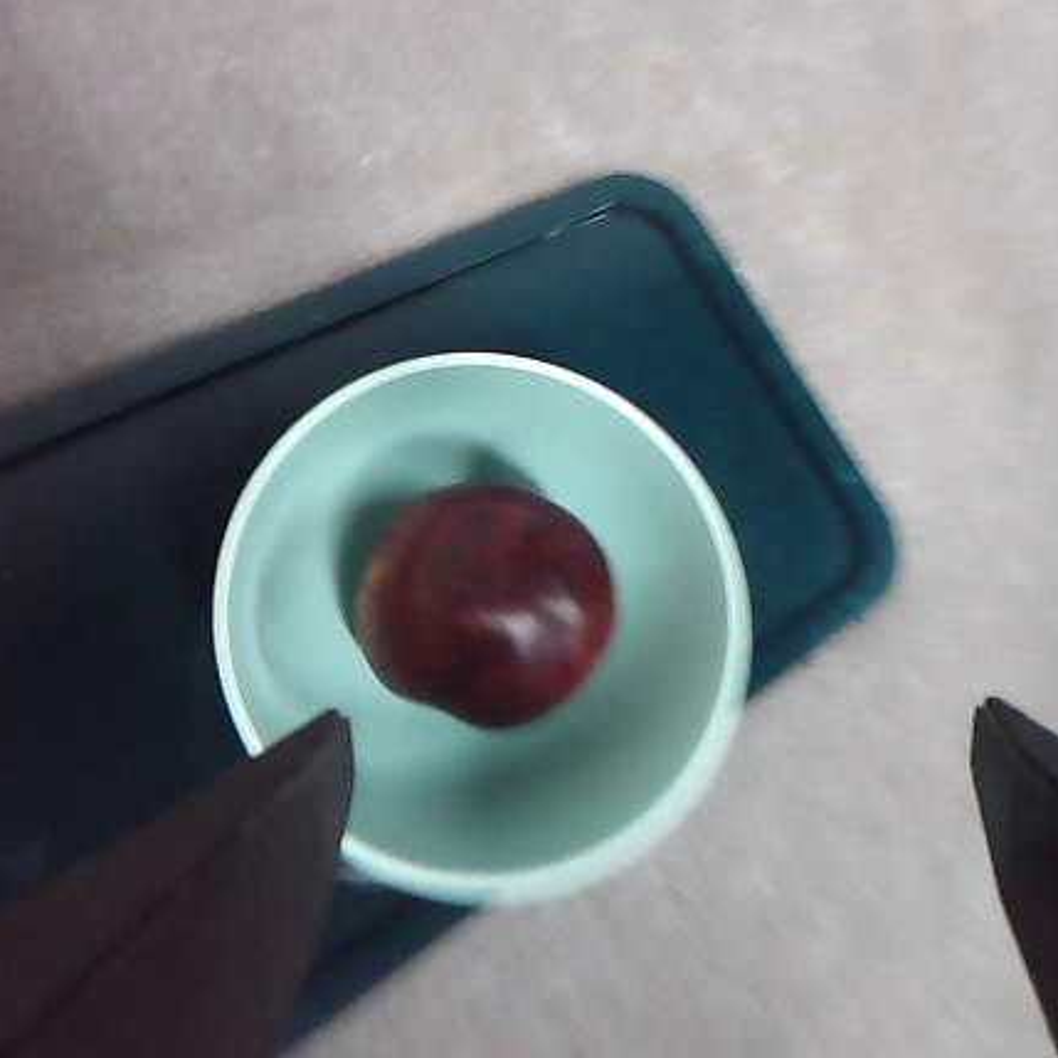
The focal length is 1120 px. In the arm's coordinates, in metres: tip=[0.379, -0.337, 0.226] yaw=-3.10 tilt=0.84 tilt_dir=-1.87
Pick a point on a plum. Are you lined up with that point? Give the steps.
Plum: at (489, 605)
Going straight down, the gripper lands at: (446, 854)
Offset right in the picture ~ 0.005 m
Offset up in the picture ~ 0.054 m
Picture right, in the arm's axes = (cos(yaw), sin(yaw)) = (cos(-3.10), sin(-3.10)) = (-0.999, -0.042)
Picture up, in the arm's axes = (-sin(yaw), cos(yaw)) = (0.042, -0.999)
Move = offset right * picture right + offset up * picture up = 0.005 * (-0.999, -0.042) + 0.054 * (0.042, -0.999) = (-0.003, -0.054) m
Target = tip + move = (0.379, -0.337) + (-0.003, -0.054) = (0.376, -0.391) m
Distance to move = sqrt((-0.003)**2 + (-0.054)**2) = 0.054 m
Lined up (within 0.02 m)? 0.054 >= 0.02, so no
